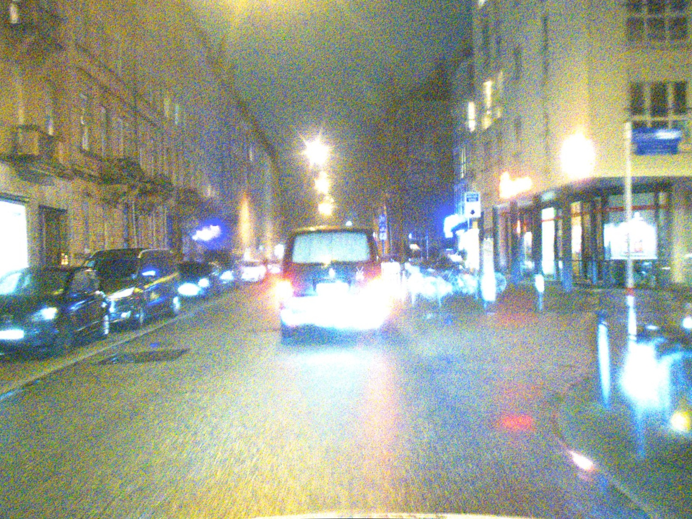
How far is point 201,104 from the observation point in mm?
49560

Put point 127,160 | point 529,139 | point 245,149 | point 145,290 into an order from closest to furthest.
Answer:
1. point 145,290
2. point 529,139
3. point 127,160
4. point 245,149

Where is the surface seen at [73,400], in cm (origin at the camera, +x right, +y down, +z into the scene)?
(-311, 153, 802)

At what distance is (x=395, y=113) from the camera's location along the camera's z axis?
41687 mm

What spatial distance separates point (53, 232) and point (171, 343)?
13067 mm

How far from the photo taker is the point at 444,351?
10.7 metres

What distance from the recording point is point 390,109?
41792 mm

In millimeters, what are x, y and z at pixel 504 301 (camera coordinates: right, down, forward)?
(4558, 1159, 20036)

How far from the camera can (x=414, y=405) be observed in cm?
720

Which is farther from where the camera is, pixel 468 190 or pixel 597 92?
pixel 468 190

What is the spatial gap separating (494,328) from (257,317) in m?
6.45

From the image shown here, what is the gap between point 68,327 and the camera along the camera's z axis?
469 inches

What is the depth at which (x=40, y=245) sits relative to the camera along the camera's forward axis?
21.5 metres

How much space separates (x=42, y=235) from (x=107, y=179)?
5197 mm

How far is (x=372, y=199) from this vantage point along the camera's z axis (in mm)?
41552

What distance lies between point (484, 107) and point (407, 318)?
19.1 metres

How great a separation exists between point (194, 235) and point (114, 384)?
114 feet

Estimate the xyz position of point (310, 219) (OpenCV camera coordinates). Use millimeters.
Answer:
(-576, -621, 11475)

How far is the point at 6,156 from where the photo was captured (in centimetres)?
1933

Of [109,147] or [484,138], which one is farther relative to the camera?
[484,138]

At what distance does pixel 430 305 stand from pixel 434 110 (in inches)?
1977

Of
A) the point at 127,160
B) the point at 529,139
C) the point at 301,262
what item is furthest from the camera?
the point at 127,160

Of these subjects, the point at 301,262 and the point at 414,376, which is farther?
the point at 301,262
